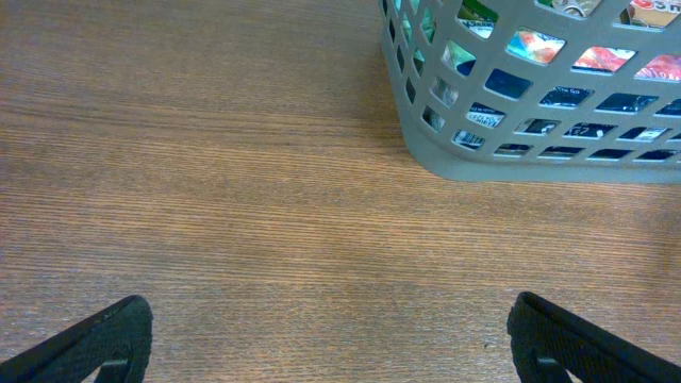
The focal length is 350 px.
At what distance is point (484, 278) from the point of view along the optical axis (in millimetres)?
219

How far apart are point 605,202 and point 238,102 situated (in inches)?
11.78

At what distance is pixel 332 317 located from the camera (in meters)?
0.19

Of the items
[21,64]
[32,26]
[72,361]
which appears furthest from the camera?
[32,26]

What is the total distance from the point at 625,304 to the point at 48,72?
1.436 ft

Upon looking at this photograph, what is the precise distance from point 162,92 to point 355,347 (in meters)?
0.23

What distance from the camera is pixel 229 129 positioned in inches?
9.94

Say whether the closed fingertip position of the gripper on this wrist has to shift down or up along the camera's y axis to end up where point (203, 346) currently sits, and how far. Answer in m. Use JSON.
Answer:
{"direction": "down", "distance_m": 0.045}

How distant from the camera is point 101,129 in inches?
9.26

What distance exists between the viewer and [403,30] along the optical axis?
234mm

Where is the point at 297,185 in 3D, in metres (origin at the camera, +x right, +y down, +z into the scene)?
(-0.030, -0.004, 0.235)

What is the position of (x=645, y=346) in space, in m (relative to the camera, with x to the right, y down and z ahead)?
(0.187, 0.095, 0.210)

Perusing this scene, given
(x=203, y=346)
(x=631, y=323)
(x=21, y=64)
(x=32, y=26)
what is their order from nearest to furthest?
(x=203, y=346) < (x=631, y=323) < (x=21, y=64) < (x=32, y=26)

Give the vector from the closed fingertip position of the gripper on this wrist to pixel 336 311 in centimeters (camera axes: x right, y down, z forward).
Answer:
(-0.2, 3.3, 9.9)

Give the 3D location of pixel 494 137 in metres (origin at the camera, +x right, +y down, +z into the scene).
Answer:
(0.089, -0.032, 0.200)

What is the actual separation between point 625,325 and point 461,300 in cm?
10.9

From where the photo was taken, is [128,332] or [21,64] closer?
[128,332]

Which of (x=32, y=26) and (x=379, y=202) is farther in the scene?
(x=32, y=26)

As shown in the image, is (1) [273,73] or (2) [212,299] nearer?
(2) [212,299]

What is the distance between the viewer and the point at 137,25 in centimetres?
30.2

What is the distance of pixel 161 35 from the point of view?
0.978 feet

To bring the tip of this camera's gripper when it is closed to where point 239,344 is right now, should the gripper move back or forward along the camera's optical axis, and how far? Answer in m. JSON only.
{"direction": "forward", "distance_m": 0.082}

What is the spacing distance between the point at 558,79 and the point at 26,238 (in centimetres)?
28.8

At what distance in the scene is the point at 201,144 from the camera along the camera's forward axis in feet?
0.79

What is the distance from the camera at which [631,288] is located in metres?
0.23

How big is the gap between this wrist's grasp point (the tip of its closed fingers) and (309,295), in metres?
0.10

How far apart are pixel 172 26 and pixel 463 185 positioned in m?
0.29
